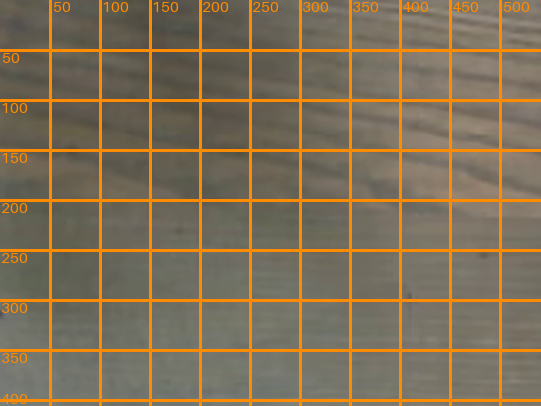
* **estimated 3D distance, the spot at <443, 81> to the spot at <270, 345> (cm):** 13.9
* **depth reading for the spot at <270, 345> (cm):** 32.5
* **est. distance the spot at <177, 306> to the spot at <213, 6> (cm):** 12.7
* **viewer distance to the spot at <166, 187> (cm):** 33.1
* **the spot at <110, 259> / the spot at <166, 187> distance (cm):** 3.7
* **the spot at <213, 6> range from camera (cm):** 35.7
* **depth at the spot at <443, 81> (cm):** 37.5
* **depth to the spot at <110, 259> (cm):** 31.8
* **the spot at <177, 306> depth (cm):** 31.9
